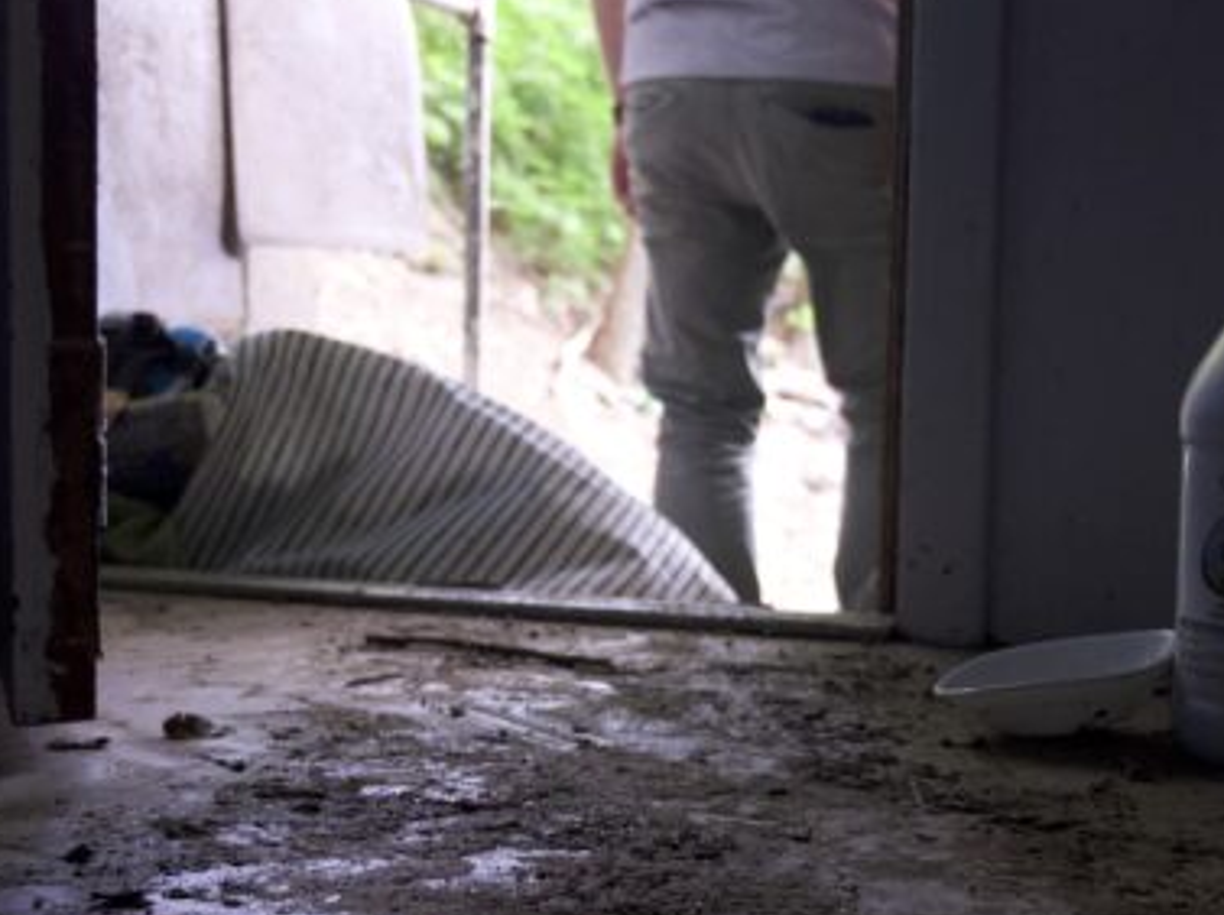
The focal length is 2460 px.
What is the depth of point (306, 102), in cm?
440.3
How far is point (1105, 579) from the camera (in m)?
2.48
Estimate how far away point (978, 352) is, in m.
2.49
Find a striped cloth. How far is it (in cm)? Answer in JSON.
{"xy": [413, 485], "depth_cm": 293.9}
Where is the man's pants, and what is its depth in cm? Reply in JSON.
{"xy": [722, 280], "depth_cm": 321.7}
